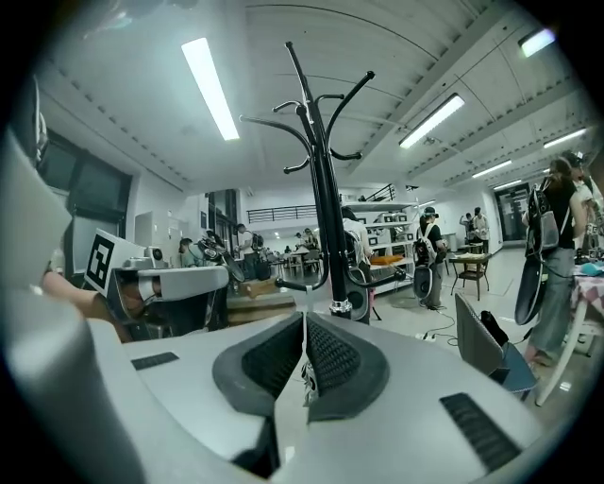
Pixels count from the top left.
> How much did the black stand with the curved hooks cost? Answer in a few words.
Can't tell from the photo.
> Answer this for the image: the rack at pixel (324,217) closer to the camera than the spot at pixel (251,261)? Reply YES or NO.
YES.
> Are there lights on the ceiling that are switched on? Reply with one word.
Yes
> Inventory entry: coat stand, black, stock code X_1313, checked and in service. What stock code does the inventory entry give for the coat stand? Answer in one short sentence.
The stock code is X_1313.
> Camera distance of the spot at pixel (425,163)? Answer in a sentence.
The spot at pixel (425,163) has a depth from the camera of 2.62m.
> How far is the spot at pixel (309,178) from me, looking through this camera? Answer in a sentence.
Relative to the camera, the spot at pixel (309,178) sits at a depth of 2.95m.
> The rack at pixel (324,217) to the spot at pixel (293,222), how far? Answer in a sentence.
Measured in 3D, the distance from the rack at pixel (324,217) to the spot at pixel (293,222) is 3.87m.
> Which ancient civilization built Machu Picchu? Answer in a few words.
The Inca civilization.
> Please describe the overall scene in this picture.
A wide fisheye view shows a busy indoor room with white walls, bright ceiling lights and several people standing around. A black coat stand with curved hooks rises in the middle, just beyond a gripper with dark textured pads. Tables, chairs and shelves fill the background.
